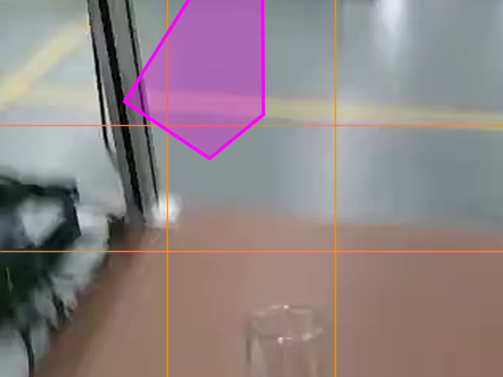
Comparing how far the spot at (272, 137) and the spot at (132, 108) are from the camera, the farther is the spot at (272, 137).
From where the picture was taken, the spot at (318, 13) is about 13.5 feet away.
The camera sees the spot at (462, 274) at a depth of 2.4 feet.
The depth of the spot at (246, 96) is 10.2 feet.
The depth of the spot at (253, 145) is 8.9 feet.
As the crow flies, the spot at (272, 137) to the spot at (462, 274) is 6.7 feet.
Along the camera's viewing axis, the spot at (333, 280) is 2.5 feet out.
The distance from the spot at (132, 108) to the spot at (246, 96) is 7.6 feet.
